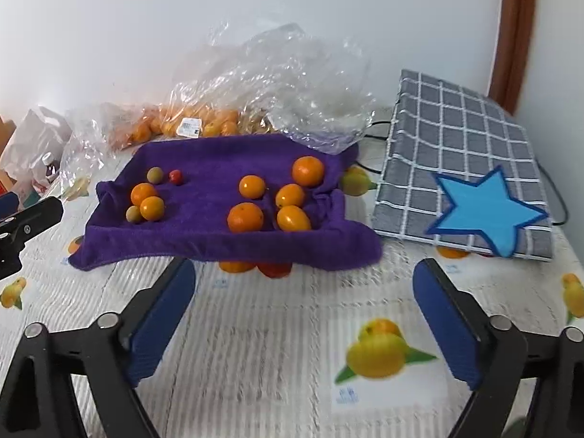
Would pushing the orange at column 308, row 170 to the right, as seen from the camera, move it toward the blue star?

yes

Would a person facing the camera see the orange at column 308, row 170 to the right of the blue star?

yes

